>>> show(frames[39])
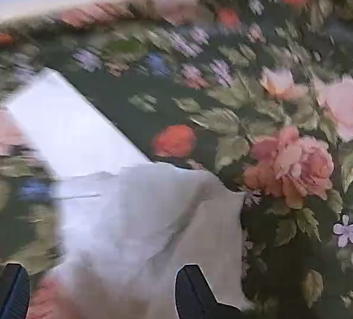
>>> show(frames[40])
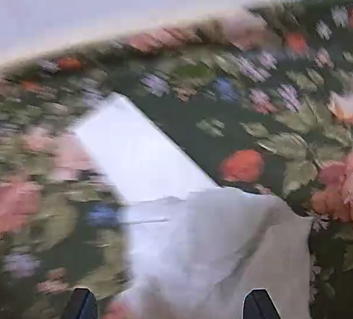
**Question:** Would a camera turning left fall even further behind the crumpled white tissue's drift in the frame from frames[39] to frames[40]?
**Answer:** yes

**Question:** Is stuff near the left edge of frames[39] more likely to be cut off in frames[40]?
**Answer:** no

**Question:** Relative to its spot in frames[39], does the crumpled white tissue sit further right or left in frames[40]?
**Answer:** right

